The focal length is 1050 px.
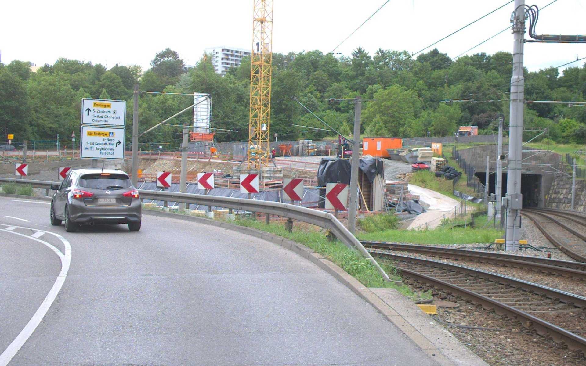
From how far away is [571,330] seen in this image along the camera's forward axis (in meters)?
12.7

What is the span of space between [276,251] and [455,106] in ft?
44.0

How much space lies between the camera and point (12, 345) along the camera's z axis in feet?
31.9

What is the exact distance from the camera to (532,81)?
32919 mm

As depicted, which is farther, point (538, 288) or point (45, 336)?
point (538, 288)

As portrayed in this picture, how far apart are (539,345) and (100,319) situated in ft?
15.9

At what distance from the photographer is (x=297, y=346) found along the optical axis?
387 inches

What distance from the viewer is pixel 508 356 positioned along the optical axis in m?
10.5

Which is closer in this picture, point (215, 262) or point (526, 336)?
point (526, 336)

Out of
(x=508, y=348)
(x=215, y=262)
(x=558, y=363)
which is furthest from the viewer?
(x=215, y=262)

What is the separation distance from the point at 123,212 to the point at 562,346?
590 inches

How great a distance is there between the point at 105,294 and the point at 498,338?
5203mm

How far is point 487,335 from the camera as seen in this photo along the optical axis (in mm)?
11882

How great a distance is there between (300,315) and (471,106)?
2173cm

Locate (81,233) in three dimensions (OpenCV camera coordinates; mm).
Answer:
(-4918, 1264, 24498)

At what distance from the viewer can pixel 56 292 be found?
1406cm

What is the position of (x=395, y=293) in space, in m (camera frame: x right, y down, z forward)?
(1.47, 1.60, 14.72)

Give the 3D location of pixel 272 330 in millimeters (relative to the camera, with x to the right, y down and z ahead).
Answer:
(-188, 1548, 10762)

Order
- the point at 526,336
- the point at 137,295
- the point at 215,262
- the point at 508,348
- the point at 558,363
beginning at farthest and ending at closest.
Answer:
the point at 215,262 > the point at 137,295 > the point at 526,336 > the point at 508,348 > the point at 558,363

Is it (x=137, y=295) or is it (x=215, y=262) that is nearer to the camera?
(x=137, y=295)

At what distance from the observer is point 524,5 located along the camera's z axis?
32965mm

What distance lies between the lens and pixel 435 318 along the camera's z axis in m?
13.0

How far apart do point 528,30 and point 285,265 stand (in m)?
17.6
